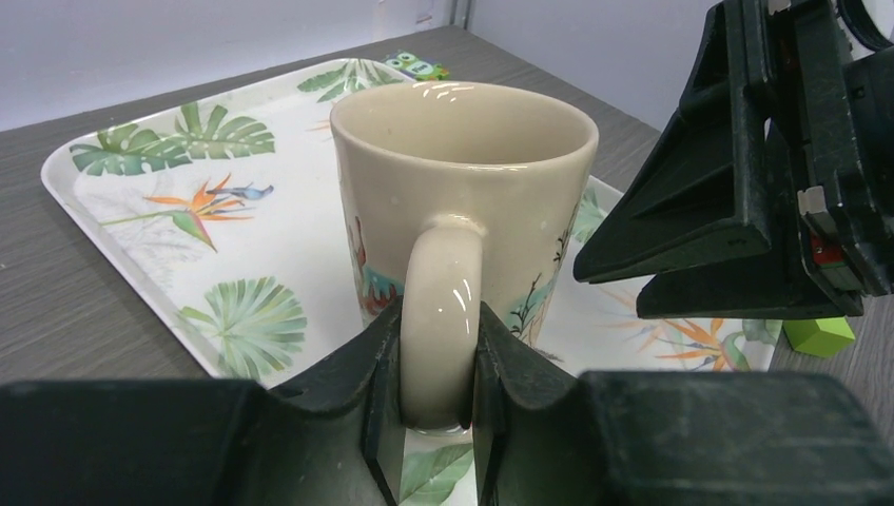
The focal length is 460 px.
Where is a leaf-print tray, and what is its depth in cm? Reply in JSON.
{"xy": [196, 189], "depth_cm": 32.1}
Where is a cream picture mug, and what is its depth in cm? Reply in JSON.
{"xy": [494, 129], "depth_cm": 19.0}
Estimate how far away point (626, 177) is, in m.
0.42
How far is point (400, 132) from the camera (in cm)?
18.2
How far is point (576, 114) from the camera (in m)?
0.17
